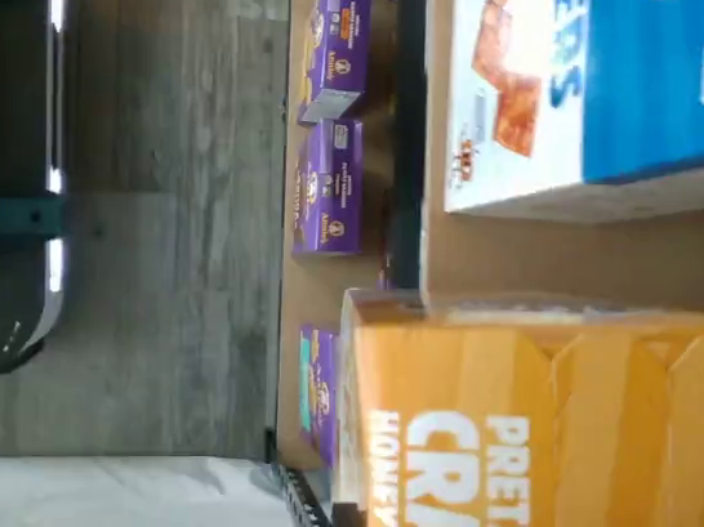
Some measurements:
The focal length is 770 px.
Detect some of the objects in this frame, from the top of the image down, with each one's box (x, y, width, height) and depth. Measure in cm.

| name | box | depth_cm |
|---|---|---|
| purple snack box | [293, 120, 69, 134] | 80.3 |
| purple snack box | [299, 325, 39, 141] | 85.3 |

